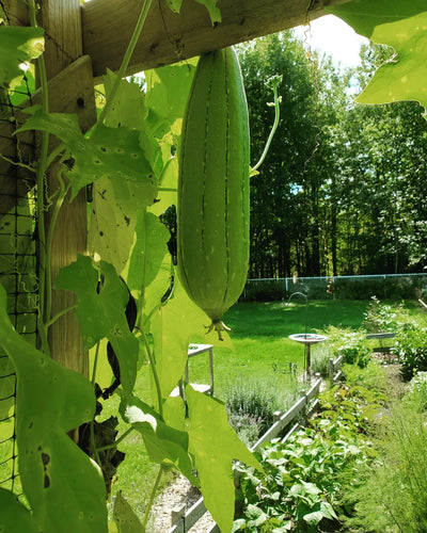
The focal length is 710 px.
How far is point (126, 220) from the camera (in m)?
0.959
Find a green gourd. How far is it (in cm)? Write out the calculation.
Pixel: (214, 187)
Opposite edges: (211, 327), (218, 50)
Apparent size = √((218 - 211)² + (327 - 50)²) = 277 px
Physical size ≈ 38.0 cm
Depth = focal length · physical size / apparent size = 710 · 38.0 / 277 = 97.4 cm
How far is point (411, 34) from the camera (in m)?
0.878
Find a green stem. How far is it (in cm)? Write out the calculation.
Pixel: (49, 245)
Opposite edges: (46, 322), (61, 168)
Apparent size = √((61 - 46)² + (322 - 168)²) = 155 px
Physical size ≈ 20.6 cm
Depth = focal length · physical size / apparent size = 710 · 20.6 / 155 = 94.4 cm
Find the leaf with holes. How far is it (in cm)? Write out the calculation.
Pixel: (103, 311)
Opposite edges: (78, 257), (132, 388)
Apparent size = √((132 - 78)² + (388 - 257)²) = 142 px
Physical size ≈ 17.3 cm
Depth = focal length · physical size / apparent size = 710 · 17.3 / 142 = 86.5 cm
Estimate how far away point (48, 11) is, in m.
0.986
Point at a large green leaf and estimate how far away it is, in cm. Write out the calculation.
Pixel: (121, 192)
Opposite edges: (116, 269), (133, 83)
Apparent size = √((133 - 116)² + (269 - 83)²) = 187 px
Physical size ≈ 24.8 cm
Depth = focal length · physical size / apparent size = 710 · 24.8 / 187 = 94.2 cm
